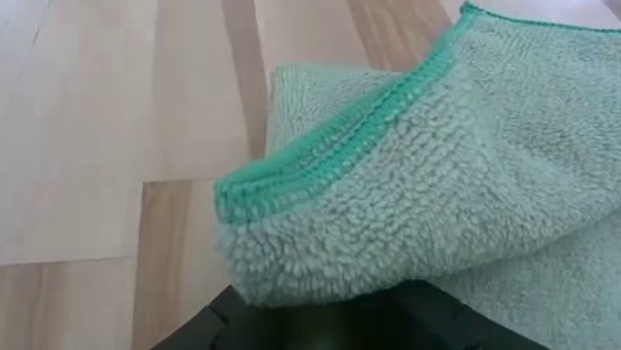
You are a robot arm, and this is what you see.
In this picture, how far from the camera is pixel x=387, y=150, in cm? Round it. Use a full sentence. From the viewpoint of this photo, pixel x=387, y=150 is 10 centimeters away.
In this picture, how far from the camera is pixel x=60, y=258, in cm? Round it. Use a full sentence. From the viewpoint of this photo, pixel x=60, y=258 is 12 centimeters away.
In this picture, how far from the camera is pixel x=293, y=187, in cm? Round it. Use a full sentence. From the viewpoint of this photo, pixel x=293, y=187 is 9 centimeters away.
In this picture, how far from the camera is pixel x=271, y=98, in cm? Round it. Use a full sentence. From the viewpoint of this photo, pixel x=271, y=98 is 16 centimeters away.
In this picture, how far from the camera is pixel x=381, y=316, in cm? Round it. Use a full sentence. From the viewpoint of this photo, pixel x=381, y=316 is 9 centimeters away.
